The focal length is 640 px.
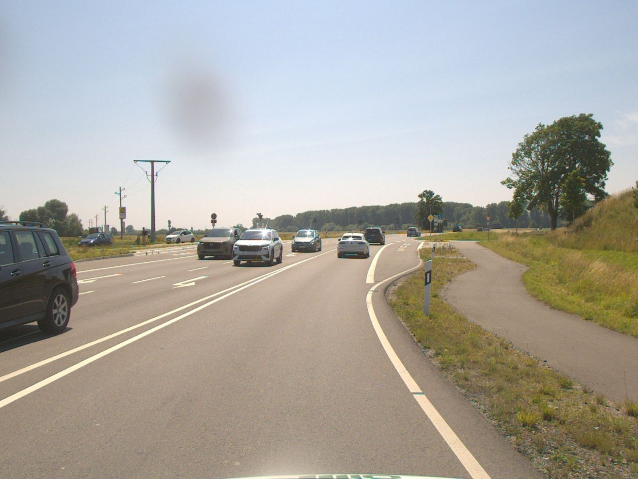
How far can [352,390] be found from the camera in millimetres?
6514

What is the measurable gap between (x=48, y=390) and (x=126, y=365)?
4.28 ft

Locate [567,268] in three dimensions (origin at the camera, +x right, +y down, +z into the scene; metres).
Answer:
(9.57, 1.05, 24.89)

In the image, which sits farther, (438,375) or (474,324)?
(474,324)

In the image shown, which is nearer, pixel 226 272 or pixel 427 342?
pixel 427 342

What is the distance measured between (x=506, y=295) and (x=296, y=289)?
244 inches

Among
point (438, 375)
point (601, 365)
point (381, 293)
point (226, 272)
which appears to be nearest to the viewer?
point (438, 375)

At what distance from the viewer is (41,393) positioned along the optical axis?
6273mm

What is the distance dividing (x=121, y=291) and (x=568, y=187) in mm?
51476

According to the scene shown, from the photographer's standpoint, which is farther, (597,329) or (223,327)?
(597,329)

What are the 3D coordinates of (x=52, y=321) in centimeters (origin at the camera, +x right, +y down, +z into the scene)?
(-416, 122, 1005)

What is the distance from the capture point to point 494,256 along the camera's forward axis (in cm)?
4330

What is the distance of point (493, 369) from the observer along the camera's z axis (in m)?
7.87

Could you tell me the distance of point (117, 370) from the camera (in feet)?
24.1

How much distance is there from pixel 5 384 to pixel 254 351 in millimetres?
3174

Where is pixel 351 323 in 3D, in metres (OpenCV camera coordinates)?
(0.57, 1.40, 11.33)

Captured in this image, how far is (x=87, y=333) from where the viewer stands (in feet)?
32.9

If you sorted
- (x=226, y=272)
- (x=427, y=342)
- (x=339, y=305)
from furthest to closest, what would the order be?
(x=226, y=272), (x=339, y=305), (x=427, y=342)

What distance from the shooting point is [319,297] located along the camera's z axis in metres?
16.1

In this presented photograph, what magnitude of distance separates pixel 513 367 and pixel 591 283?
12.0 m

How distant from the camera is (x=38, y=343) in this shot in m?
9.22

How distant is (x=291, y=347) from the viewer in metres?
8.86

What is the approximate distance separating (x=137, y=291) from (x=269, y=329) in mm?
7643
